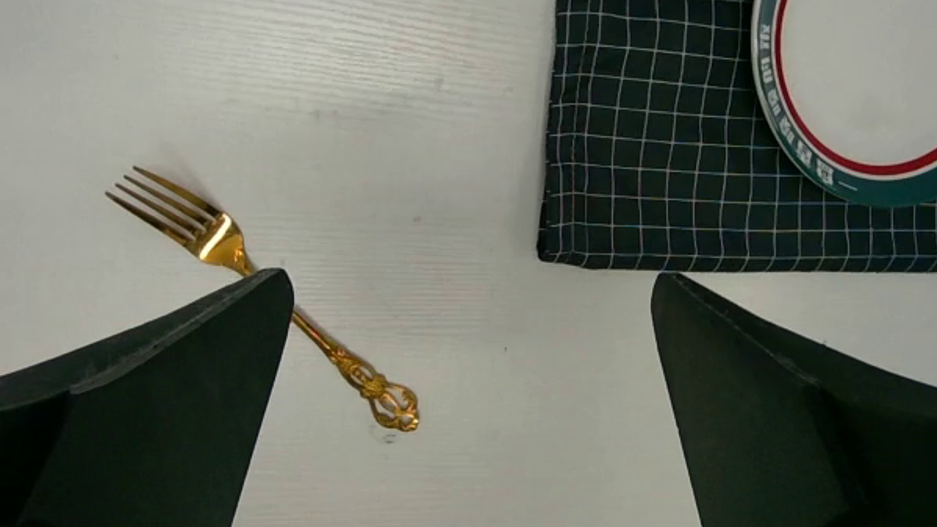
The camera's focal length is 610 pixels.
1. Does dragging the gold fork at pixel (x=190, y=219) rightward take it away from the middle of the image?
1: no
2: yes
1
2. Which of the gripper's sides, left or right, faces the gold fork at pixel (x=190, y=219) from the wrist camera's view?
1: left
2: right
1
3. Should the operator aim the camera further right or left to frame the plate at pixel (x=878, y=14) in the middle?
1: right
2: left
1
